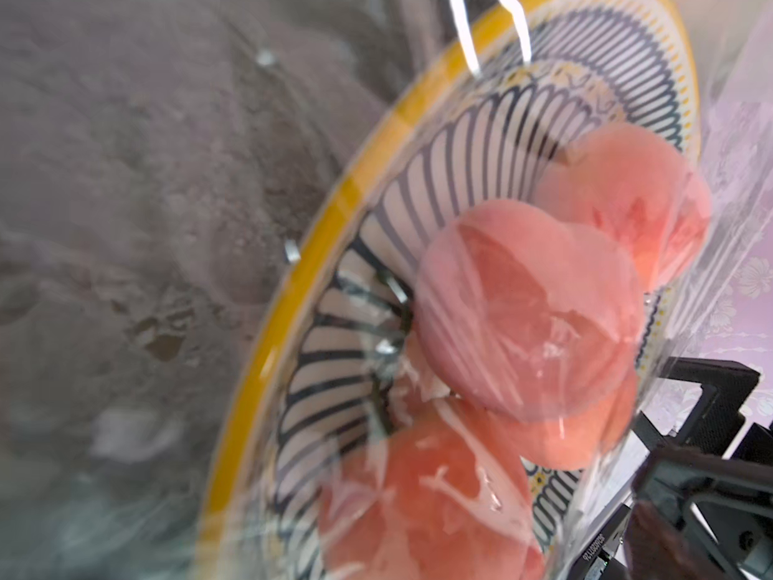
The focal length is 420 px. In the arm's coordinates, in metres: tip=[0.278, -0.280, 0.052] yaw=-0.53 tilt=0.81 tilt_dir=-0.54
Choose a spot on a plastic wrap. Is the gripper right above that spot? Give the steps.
Plastic wrap: pixel (123, 95)
Where the gripper would land: (345, 433)
Error right in the picture ≈ -0.028 m
Error up in the picture ≈ 0.084 m
Picture right, in the arm's axes = (cos(yaw), sin(yaw)) = (cos(-0.53), sin(-0.53)) = (0.863, -0.506)
Picture up, in the arm's axes = (-sin(yaw), cos(yaw)) = (0.506, 0.863)
Move = error right × picture right + error up × picture up = -0.028 × (0.863, -0.506) + 0.084 × (0.506, 0.863) = (0.018, 0.087) m
New position = tip + move = (0.278, -0.280) + (0.018, 0.087) = (0.296, -0.193) m
Length of the move = √(0.018² + 0.087²) = 0.089 m
Lined up (within 0.02 m)? 0.089 ≥ 0.02, so no
